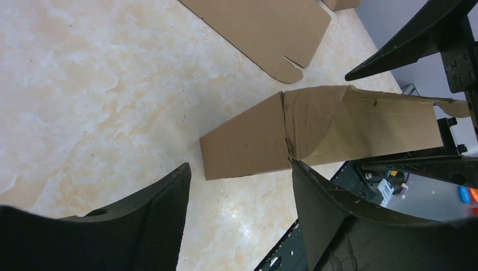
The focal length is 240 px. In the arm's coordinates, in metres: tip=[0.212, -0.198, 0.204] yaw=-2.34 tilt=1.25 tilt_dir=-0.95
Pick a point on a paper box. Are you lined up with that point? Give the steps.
Paper box: pixel (319, 125)
Spot straight below the gripper: (173, 194)
Error right in the image ~ 0.048 m
Error up in the image ~ 0.030 m
Image right, in the arm's axes = (cos(yaw), sin(yaw)) = (cos(-2.34), sin(-2.34)) = (-0.696, -0.718)
Image up, in the arm's axes = (-sin(yaw), cos(yaw)) = (0.718, -0.696)
Move = error right * image right + error up * image up = 0.048 * (-0.696, -0.718) + 0.030 * (0.718, -0.696) = (-0.012, -0.055) m
New position = tip + move = (0.212, -0.198) + (-0.012, -0.055) = (0.200, -0.253) m
Length of the move = sqrt((-0.012)**2 + (-0.055)**2) = 0.056 m
Lined up (within 0.02 m)? 0.056 >= 0.02, so no
